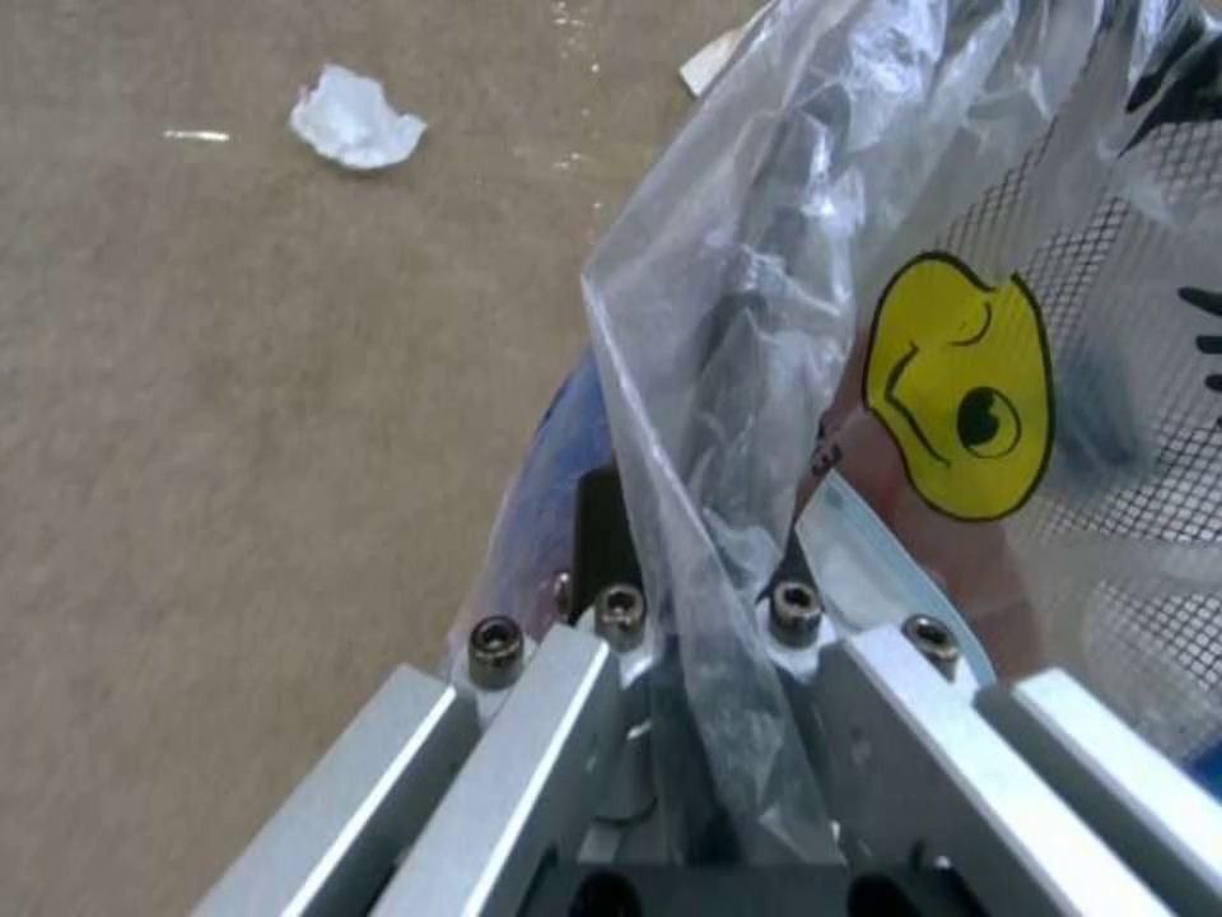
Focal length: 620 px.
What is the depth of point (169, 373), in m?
0.450
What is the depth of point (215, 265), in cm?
48.9
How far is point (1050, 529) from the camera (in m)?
0.198
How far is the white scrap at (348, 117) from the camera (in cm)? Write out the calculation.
Actual size ~ 9.6 cm
Edges: (315, 89), (399, 161)
Size in pixels = sqrt((399 - 315)**2 + (161 - 89)**2) = 111 px
Distance = focal length * actual size / size in pixels = 620 * 9.6 / 111 = 53.6 cm
